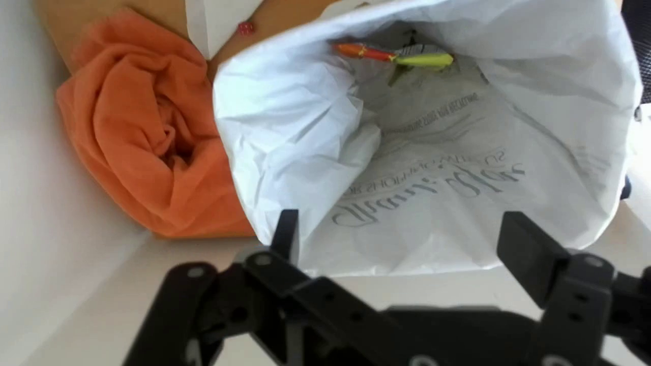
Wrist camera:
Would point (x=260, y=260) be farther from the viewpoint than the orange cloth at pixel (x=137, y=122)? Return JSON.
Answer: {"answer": false}
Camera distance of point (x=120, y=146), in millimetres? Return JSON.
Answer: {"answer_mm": 522}
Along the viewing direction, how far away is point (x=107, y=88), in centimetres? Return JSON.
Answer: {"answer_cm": 52.2}
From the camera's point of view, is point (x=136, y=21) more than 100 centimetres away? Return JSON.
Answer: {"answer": false}
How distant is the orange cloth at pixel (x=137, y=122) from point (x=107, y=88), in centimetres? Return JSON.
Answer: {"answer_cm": 6.0}
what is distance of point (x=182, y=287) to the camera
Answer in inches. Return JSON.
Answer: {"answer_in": 3.9}
